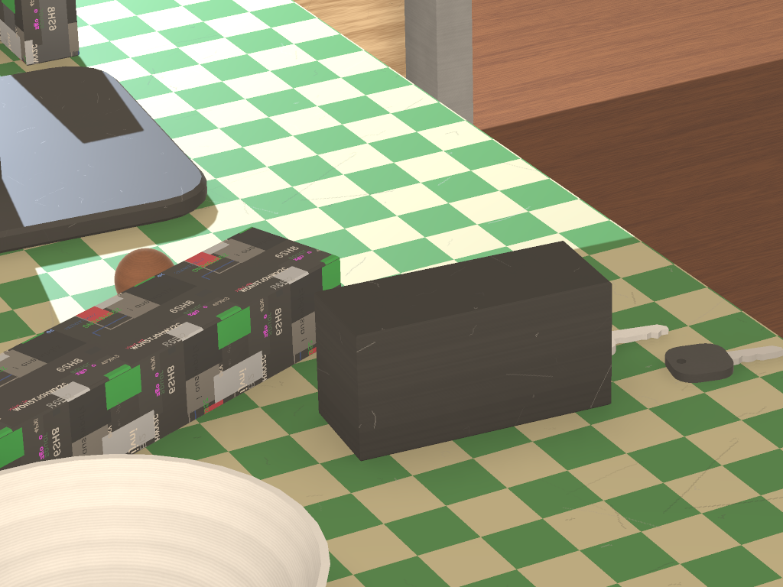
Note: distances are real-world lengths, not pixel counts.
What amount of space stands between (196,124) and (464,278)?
0.302 m

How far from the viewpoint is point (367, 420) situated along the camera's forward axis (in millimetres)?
1140

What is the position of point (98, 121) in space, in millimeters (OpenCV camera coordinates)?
(-133, -78, 1415)

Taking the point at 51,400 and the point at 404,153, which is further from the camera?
the point at 404,153

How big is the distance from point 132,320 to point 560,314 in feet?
0.527

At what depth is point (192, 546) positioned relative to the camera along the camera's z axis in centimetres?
106.9

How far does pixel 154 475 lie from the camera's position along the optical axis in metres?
1.080

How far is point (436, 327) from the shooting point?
3.726 ft

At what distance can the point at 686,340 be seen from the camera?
48.34 inches

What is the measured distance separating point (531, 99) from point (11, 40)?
6.912 feet

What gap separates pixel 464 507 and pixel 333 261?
0.473 ft

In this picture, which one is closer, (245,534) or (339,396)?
(245,534)

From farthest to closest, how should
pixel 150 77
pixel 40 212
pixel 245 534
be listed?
pixel 150 77 > pixel 40 212 > pixel 245 534

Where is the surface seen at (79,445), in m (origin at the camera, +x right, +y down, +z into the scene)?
(-0.113, 0.055, 1.130)

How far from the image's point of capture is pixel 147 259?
1249 millimetres

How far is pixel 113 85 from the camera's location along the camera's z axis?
1.453 m

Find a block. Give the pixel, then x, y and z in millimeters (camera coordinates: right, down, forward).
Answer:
[463, 349], at (26, 21, 1144)

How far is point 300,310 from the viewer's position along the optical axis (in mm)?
1210
